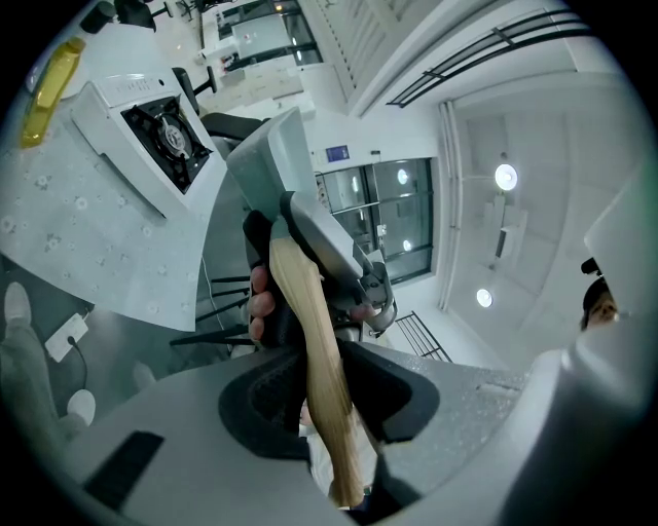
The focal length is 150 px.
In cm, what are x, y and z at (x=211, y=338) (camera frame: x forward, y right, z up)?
(73.8, -67.5, -42.6)

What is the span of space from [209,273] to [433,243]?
552.9cm

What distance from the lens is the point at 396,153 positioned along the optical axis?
115.44 inches

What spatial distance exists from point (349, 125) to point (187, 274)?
372.4cm

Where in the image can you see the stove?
[155,123]

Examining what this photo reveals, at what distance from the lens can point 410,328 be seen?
4557mm

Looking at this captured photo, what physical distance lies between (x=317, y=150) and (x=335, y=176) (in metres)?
0.70

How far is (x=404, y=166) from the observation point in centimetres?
332.3

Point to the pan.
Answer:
[268,164]

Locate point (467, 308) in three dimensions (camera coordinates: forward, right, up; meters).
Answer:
(3.952, 4.556, -1.401)

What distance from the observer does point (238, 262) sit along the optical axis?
200.2 cm

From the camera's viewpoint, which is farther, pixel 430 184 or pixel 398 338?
pixel 398 338

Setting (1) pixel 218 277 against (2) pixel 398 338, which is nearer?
(1) pixel 218 277

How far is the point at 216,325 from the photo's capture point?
1.24 m

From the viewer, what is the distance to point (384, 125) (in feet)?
8.49

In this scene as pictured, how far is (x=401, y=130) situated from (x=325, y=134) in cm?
177.7

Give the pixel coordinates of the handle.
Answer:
(308, 350)

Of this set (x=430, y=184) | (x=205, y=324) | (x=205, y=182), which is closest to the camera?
(x=205, y=182)

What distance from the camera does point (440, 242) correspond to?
4.05 m

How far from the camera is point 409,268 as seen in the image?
4.83 meters
